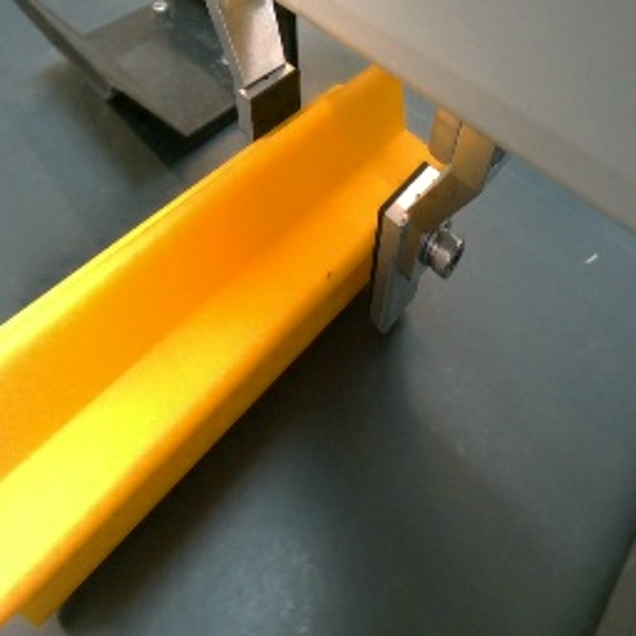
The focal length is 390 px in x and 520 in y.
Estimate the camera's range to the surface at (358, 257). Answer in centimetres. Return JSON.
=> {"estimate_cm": 14.1}
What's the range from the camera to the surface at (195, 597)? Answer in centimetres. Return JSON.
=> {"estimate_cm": 10.5}
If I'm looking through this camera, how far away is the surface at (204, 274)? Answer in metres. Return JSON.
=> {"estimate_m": 0.127}
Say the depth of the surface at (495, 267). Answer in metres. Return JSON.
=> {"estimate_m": 0.156}
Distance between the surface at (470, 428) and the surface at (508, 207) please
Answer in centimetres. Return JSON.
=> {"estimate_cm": 8.7}
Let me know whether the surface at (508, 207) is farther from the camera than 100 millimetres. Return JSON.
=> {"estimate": true}
